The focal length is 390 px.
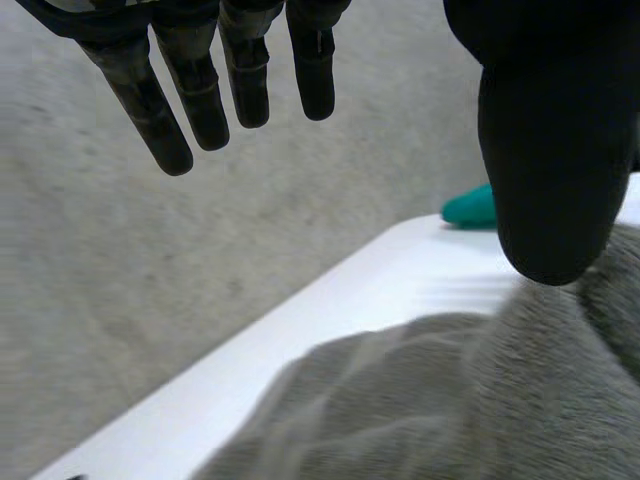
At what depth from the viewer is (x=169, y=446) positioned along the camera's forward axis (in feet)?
1.34

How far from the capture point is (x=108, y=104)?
58.1 cm

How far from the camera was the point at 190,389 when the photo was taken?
0.53 meters

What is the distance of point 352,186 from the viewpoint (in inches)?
33.95

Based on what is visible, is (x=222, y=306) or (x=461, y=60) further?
(x=461, y=60)

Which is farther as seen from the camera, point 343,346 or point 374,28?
point 374,28

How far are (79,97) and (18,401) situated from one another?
41.5 cm

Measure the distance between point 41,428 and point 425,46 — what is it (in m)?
1.16

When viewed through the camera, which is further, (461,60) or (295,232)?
(461,60)

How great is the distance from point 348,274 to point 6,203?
20.24 inches

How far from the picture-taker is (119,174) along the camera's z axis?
0.58 metres

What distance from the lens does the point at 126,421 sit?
1.717ft

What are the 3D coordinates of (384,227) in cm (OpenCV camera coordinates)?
(14.7, -3.7, 90.8)

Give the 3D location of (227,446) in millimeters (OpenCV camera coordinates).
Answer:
(-77, 169, 323)

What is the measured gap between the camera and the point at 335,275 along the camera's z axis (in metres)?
0.75

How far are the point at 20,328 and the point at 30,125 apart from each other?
0.879ft

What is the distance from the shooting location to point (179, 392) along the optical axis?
539 mm

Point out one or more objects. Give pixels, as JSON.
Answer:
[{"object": "grey towel", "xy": [449, 400]}]
